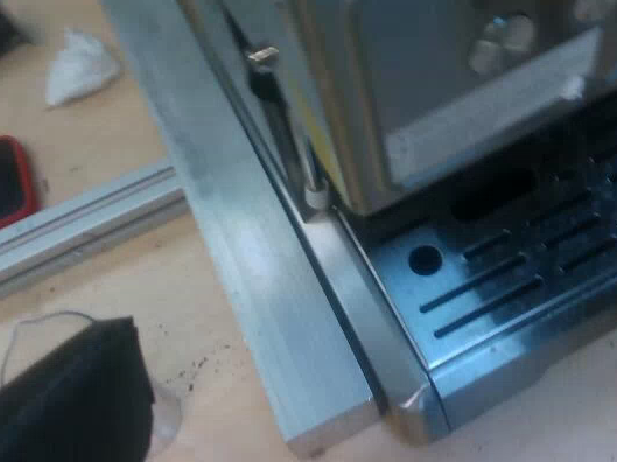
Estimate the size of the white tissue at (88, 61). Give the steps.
Real size ≈ 4.8 cm
Endpoints: (74, 99), (97, 39)
Apparent size = √((97 − 74)² + (99 − 39)²) = 64 px
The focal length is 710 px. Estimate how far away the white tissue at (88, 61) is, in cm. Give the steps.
Distance = focal length × real size / apparent size = 710 × 4.8 / 64 = 53.2 cm
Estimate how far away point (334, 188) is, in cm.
40.7
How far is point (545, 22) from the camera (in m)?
0.192
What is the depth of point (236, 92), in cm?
46.4
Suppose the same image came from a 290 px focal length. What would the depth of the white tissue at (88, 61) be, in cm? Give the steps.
Distance = focal length × real size / apparent size = 290 × 4.8 / 64 = 21.8 cm
